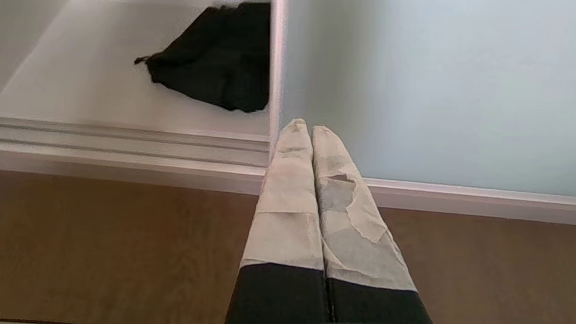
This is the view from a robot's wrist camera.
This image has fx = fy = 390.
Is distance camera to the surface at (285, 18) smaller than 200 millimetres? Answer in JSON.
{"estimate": false}
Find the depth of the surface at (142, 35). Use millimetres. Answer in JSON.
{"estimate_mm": 1036}
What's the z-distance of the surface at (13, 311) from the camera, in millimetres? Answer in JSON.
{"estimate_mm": 686}
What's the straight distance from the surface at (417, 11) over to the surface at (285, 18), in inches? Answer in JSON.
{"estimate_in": 6.8}
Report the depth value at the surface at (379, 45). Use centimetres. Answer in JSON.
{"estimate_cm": 55.5}
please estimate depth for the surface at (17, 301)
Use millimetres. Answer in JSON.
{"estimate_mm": 696}
